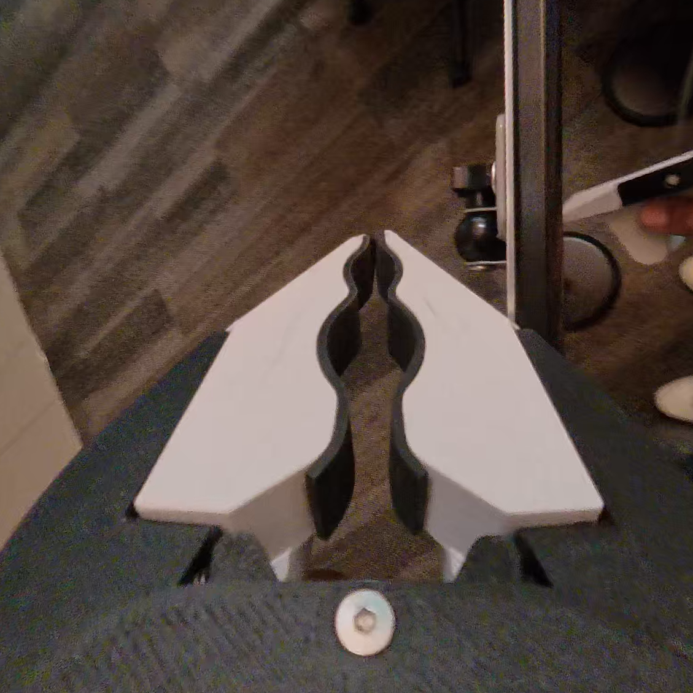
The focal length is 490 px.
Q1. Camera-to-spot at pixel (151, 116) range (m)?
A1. about 1.768 m

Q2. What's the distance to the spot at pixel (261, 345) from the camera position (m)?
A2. about 0.094 m

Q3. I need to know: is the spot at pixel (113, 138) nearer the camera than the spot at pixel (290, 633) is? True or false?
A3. false

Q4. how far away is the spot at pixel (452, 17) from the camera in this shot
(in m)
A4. about 1.118 m

